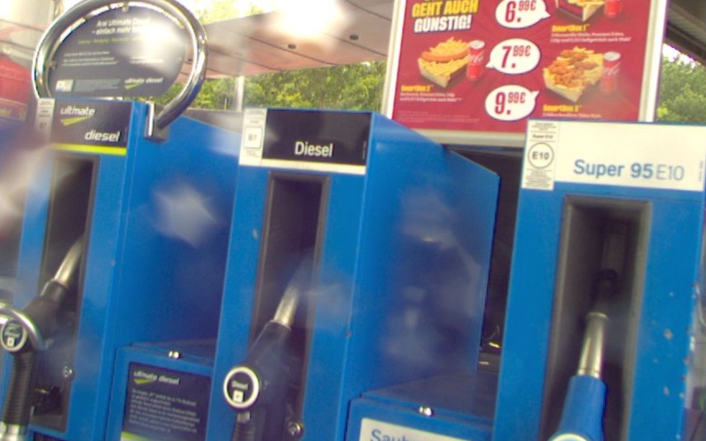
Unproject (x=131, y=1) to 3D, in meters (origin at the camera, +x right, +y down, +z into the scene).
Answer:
(-0.33, -0.32, 1.28)

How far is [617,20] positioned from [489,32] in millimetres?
184

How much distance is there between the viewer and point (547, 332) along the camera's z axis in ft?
7.71

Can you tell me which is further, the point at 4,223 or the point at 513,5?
the point at 4,223

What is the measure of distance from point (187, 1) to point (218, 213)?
0.37 meters

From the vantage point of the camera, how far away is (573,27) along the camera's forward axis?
1.31 metres

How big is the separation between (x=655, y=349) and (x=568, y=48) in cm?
104

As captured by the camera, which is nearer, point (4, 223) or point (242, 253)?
point (242, 253)

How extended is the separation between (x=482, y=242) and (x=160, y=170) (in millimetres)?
620

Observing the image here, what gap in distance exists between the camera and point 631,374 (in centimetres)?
231

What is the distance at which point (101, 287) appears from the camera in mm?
2841

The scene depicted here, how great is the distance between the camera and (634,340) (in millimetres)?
2327

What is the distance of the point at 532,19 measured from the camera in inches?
53.2

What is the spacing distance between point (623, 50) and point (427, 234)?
368 millimetres

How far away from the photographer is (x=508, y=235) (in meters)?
1.62

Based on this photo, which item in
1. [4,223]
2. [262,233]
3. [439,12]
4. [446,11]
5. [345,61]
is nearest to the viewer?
[439,12]

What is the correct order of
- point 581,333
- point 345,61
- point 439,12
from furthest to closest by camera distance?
point 345,61 > point 581,333 > point 439,12

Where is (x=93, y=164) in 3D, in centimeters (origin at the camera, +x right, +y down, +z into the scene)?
(-41, -9, 135)

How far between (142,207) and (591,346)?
1.41 m

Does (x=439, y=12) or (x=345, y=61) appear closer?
(x=439, y=12)

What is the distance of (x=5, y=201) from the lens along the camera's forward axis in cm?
173

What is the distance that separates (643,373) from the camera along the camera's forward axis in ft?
7.52

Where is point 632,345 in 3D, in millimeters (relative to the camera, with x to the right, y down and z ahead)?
(696, 304, 2310)
